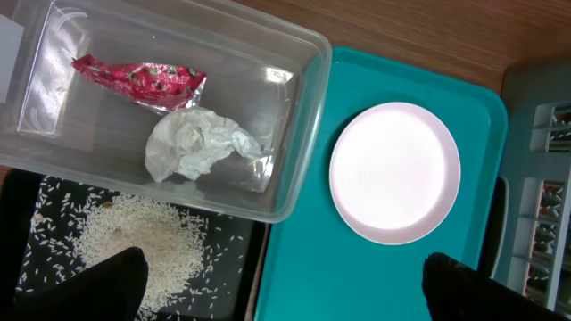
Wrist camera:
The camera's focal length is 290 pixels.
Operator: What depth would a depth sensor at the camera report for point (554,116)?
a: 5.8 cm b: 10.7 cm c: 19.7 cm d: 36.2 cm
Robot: d
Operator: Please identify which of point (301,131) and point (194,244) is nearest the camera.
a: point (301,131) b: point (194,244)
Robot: a
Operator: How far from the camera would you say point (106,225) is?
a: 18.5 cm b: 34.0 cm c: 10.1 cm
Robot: b
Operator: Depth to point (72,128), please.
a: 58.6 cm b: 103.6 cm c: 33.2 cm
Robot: c
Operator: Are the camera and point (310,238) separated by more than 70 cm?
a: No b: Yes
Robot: a
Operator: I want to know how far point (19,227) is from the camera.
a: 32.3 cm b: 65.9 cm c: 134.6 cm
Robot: a
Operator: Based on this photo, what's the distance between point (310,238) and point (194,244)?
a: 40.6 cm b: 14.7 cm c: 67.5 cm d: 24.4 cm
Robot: b
